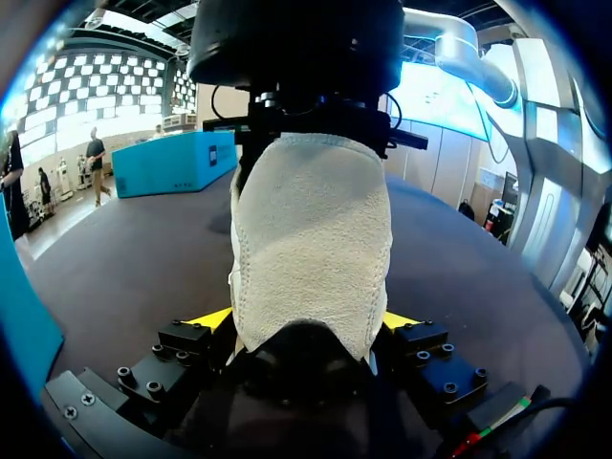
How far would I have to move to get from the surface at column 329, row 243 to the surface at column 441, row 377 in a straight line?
6.4 cm or so.
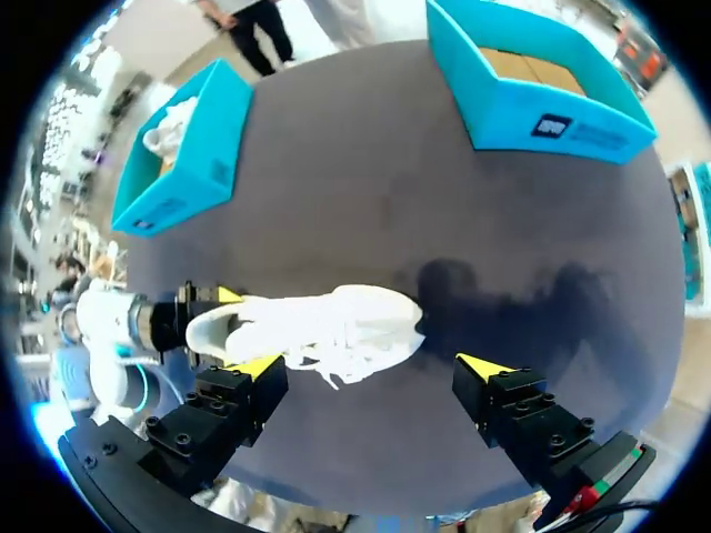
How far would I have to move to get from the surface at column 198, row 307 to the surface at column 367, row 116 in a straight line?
39.3 cm or so.
